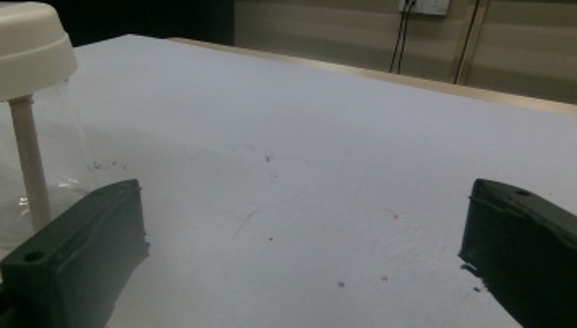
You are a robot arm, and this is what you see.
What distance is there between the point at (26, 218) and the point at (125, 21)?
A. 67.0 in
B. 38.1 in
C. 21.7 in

B

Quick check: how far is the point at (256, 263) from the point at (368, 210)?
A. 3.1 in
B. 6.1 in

A

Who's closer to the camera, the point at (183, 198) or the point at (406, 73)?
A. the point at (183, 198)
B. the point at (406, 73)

A

